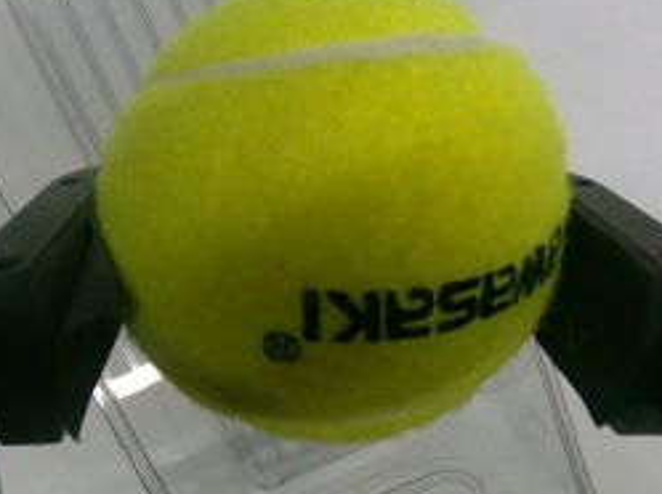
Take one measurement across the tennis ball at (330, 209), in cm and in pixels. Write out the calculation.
Real size ≈ 5.2 cm
Opposite edges: (117, 267), (561, 147)
Size in the image = √((561 − 117)² + (267 − 147)²) = 460 px
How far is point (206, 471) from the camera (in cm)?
21.3
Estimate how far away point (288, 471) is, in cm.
21.7
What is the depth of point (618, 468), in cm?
23.8
